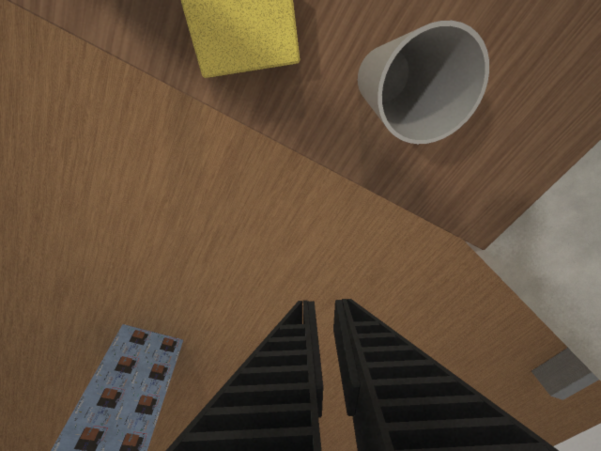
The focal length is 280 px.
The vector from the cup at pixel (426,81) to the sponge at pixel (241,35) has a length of 0.17 metres.
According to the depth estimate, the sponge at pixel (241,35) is 0.24 metres from the camera.
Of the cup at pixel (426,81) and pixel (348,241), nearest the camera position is the cup at pixel (426,81).
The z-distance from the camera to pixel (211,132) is 1.17 metres.
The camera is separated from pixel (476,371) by 2.26 metres.
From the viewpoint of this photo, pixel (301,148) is 0.33 metres away.
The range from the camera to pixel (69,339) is 1.76 metres.
